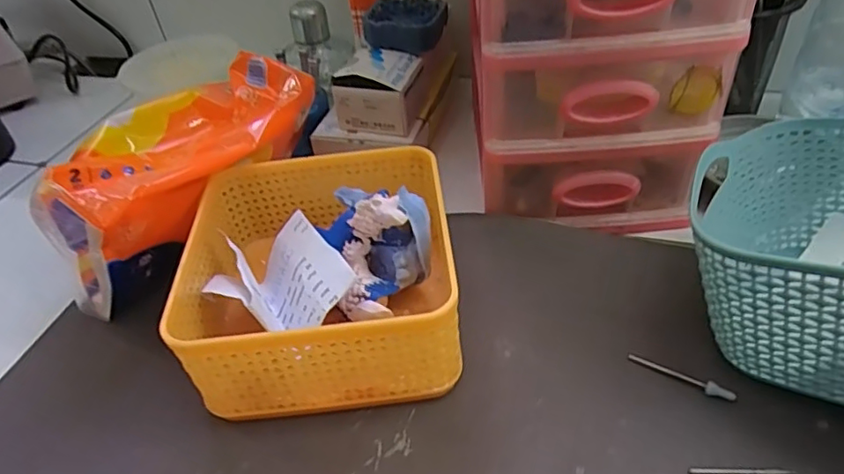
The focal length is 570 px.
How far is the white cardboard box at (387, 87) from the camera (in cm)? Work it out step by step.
Endpoints: (331, 87), (430, 87)
Physical span ≈ 7.3 cm
Span in the image = 430 - 331 = 99 px
Depth = focal length * physical span / span in the image = 570 * 7.3 / 99 = 42.0 cm
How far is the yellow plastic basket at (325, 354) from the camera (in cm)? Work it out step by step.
Endpoints: (160, 316), (459, 316)
Physical span ≈ 16.0 cm
Span in the image = 459 - 160 = 299 px
Depth = focal length * physical span / span in the image = 570 * 16.0 / 299 = 30.5 cm
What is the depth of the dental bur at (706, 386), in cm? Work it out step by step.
Endpoints: (628, 359), (737, 397)
Physical span ≈ 5.5 cm
Span in the image = sqrt((737 - 628)^2 + (397 - 359)^2) = 115 px
Depth = focal length * physical span / span in the image = 570 * 5.5 / 115 = 27.3 cm
